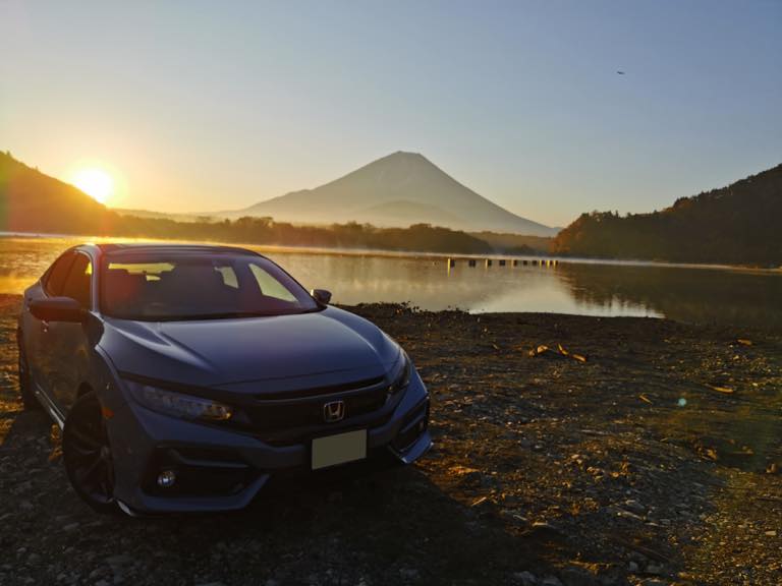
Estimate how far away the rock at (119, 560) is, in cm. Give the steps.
Edges: (106, 559), (133, 559)
True span ≈ 15.8 cm
Span in the image = 133 - 106 = 27 px
Focal length ≈ 530 px
Depth = focal length × true span / span in the image = 530 × 15.8 / 27 = 310.1 cm
